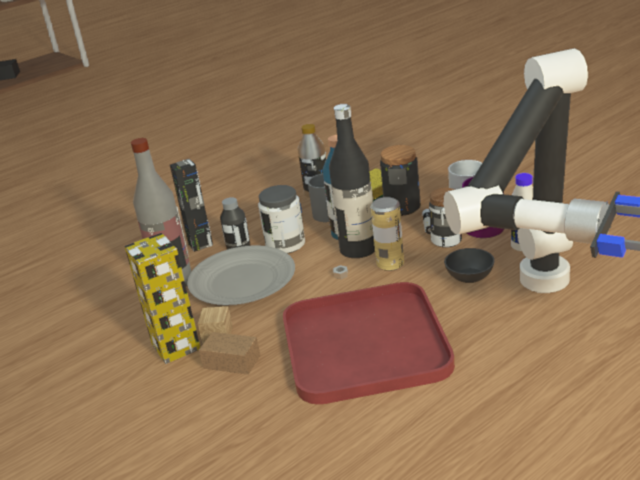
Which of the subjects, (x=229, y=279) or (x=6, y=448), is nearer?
(x=6, y=448)

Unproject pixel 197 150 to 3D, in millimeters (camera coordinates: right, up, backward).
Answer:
(-325, 238, -2204)

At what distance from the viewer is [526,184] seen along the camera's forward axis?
1.518 metres

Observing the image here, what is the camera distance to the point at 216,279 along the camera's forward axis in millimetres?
1619

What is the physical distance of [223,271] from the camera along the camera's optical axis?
5.387ft

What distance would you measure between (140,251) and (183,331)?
161 millimetres

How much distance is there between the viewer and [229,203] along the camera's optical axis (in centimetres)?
166.9

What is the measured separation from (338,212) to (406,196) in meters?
0.200

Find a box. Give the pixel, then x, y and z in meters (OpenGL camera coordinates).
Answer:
(230, 353), at (-0.145, -0.184, -1.346)

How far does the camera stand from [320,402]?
4.171 ft

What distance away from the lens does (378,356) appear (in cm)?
135.2

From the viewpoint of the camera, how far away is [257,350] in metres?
1.383

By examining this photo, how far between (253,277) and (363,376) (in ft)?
1.257

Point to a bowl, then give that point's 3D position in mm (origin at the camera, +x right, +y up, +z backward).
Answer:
(469, 264), at (278, -46, -1546)

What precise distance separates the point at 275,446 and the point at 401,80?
4.990ft

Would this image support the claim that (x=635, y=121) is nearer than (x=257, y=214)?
No

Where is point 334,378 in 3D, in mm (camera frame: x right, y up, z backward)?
(23, -220, -1318)

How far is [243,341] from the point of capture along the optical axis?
53.94 inches

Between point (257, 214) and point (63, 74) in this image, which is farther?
point (63, 74)
